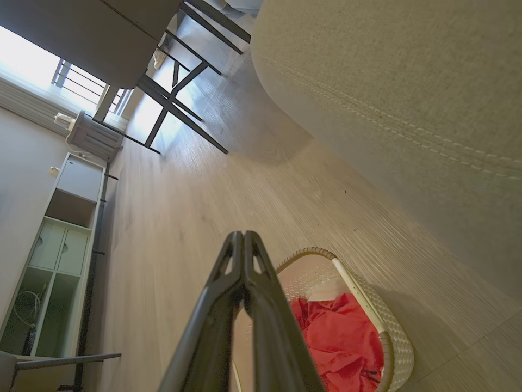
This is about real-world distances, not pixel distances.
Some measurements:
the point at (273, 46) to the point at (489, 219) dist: 30 cm.
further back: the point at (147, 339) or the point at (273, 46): The point at (147, 339).
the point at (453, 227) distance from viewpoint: 22 cm.
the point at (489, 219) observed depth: 18 cm.
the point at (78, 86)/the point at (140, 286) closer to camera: The point at (140, 286).
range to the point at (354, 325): 42 cm.
